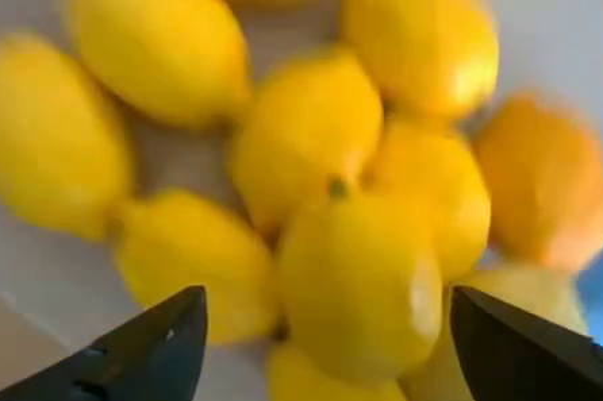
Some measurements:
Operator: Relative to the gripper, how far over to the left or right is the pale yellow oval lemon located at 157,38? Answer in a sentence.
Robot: The left-right offset of the pale yellow oval lemon located at 157,38 with respect to the end effector is 54 mm left.
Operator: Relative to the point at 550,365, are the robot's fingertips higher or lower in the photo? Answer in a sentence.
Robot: The robot's fingertips are higher in the photo.
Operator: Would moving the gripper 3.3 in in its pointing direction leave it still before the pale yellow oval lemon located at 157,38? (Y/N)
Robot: N
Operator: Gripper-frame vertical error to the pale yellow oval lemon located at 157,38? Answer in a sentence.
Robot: For the arm to point straight at the pale yellow oval lemon located at 157,38, its up/down shift in gripper coordinates is 65 mm up.
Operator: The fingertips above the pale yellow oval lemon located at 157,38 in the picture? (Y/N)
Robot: N.
